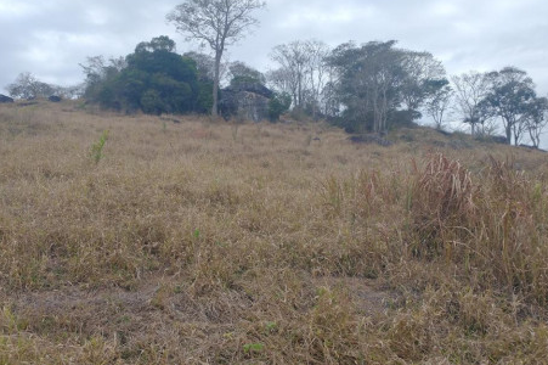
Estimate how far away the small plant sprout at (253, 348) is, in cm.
232.6
